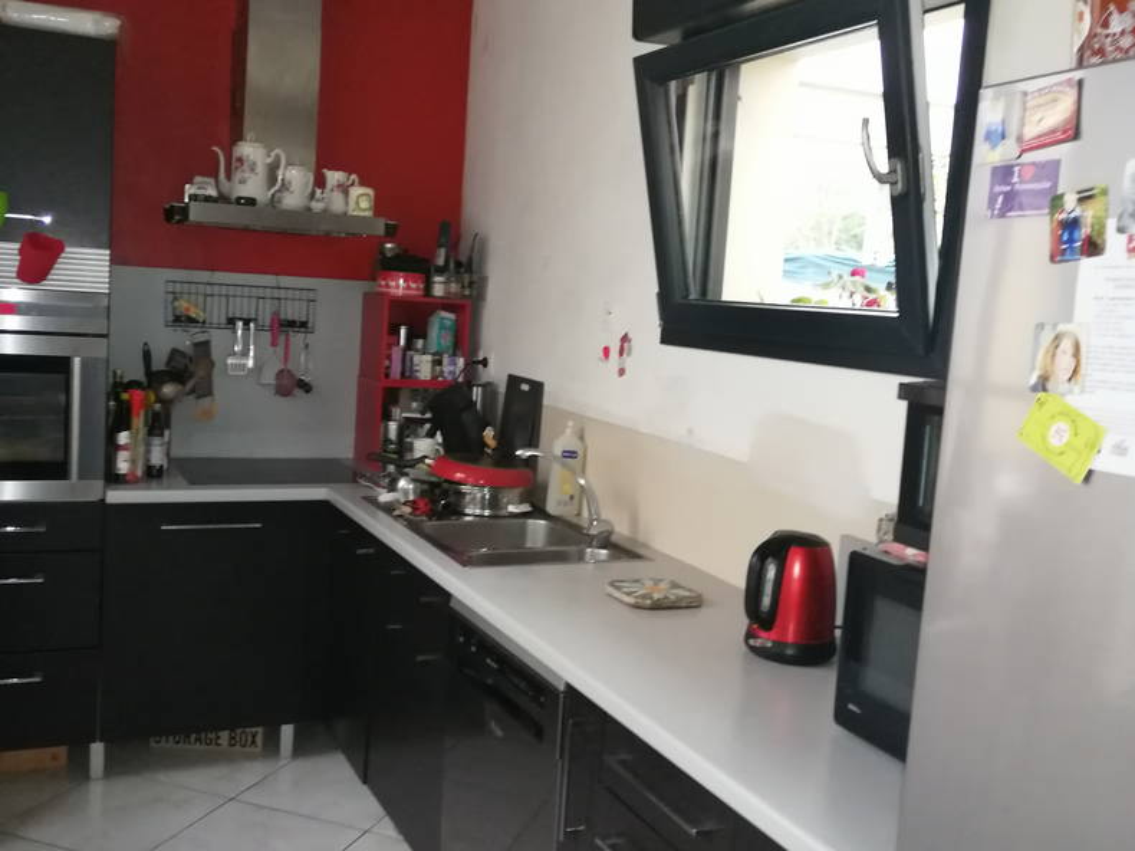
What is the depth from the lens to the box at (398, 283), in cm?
405.1
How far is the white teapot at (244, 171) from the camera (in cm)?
361.2
